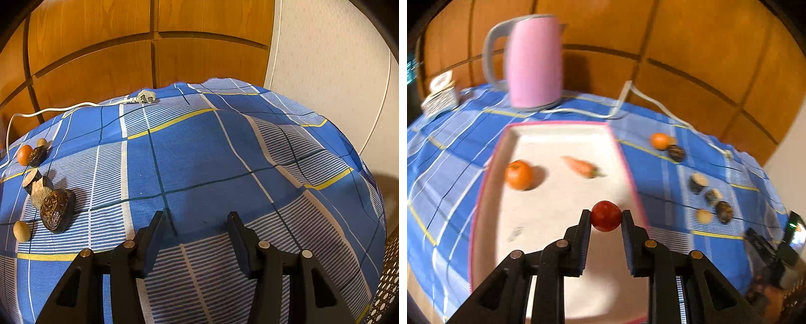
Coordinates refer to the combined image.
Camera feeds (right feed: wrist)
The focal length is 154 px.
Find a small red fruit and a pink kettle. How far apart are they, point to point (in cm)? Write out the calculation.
Small red fruit: at (606, 215), depth ~ 11.2 cm
Pink kettle: at (534, 62), depth ~ 23.4 cm
Difference across the image ~ 30.4 cm
Depth difference = 23.4 - 11.2 = 12.2 cm
Total distance = sqrt(difference across the image**2 + depth difference**2) = sqrt(30.4**2 + 12.2**2) = 32.8 cm
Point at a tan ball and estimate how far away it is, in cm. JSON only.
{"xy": [704, 215], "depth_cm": 20.3}
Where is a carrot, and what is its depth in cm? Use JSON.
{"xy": [580, 166], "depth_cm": 21.2}
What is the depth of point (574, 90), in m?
0.449
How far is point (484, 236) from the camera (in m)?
0.124
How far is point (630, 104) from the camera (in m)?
0.434
